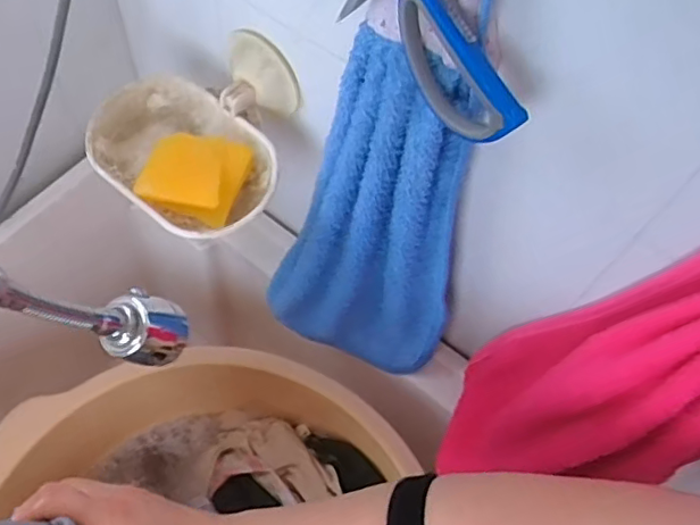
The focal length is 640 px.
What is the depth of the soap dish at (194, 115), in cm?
43.7
